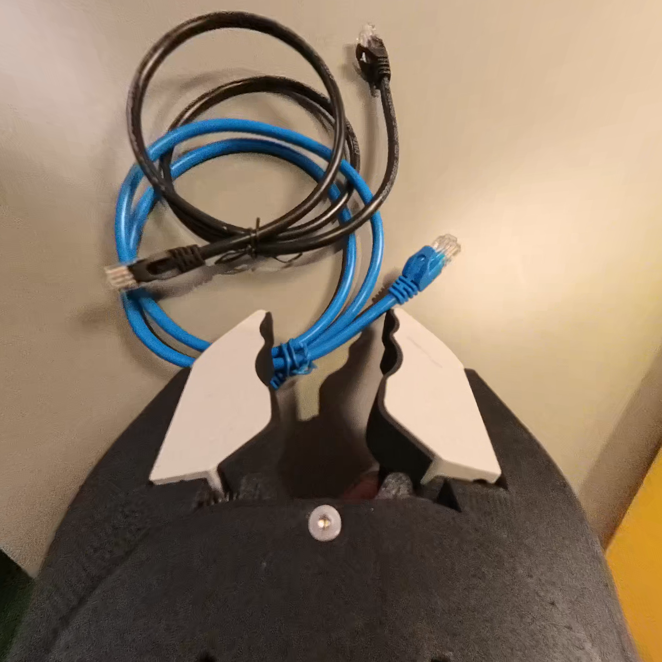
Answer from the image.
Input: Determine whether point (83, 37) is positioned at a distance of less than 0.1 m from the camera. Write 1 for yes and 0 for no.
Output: 0
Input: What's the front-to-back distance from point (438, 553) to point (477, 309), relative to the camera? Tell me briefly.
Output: By about 0.113 m.
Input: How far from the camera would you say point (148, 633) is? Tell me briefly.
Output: Estimated at 0.038 m.
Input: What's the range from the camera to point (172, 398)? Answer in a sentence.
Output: I'd say 0.079 m.
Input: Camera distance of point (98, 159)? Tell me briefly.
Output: Estimated at 0.158 m.
